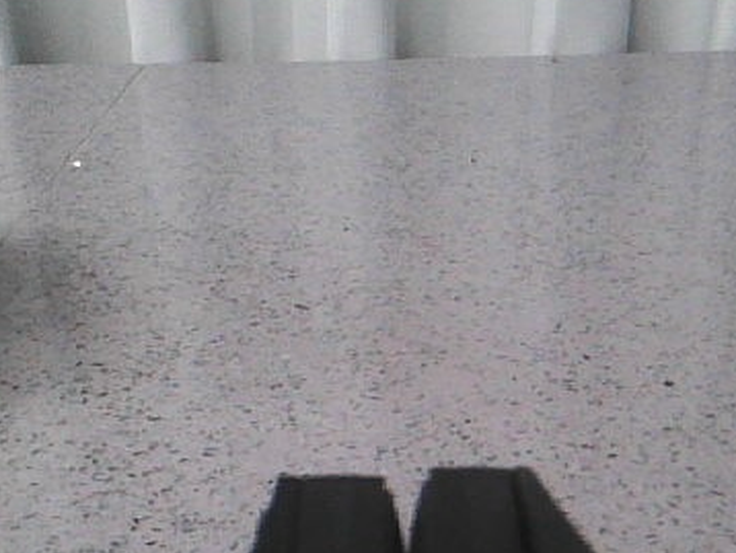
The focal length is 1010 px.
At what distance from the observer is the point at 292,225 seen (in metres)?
0.427

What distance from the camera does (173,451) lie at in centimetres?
28.3

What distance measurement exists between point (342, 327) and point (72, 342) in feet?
0.295

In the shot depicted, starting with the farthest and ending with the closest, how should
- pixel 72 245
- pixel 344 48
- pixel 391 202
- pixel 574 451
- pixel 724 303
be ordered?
pixel 344 48 > pixel 391 202 > pixel 72 245 > pixel 724 303 > pixel 574 451

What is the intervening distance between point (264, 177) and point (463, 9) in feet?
0.919

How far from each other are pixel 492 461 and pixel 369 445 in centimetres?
3.5

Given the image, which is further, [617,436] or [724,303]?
[724,303]

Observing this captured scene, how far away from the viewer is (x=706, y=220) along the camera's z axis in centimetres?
42.0

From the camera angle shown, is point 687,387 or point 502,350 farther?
point 502,350

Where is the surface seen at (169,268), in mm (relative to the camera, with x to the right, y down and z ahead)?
(-76, -3, 390)

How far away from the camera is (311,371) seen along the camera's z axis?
31.9 centimetres

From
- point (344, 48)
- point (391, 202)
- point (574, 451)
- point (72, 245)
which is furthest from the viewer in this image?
point (344, 48)

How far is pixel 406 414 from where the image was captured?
11.68 inches

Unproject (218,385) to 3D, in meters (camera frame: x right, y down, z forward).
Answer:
(-0.046, 0.034, 0.313)

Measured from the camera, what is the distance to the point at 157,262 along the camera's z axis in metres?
0.397

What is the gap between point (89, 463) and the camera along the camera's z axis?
10.98 inches

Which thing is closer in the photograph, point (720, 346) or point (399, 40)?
point (720, 346)

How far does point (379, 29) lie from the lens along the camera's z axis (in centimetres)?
68.0

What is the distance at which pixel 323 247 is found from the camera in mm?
405

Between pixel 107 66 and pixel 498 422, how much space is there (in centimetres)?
47.2

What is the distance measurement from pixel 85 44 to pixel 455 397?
0.493 metres

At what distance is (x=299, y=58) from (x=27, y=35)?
183mm

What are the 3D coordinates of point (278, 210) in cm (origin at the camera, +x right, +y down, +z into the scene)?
(-3.9, -2.9, 44.2)
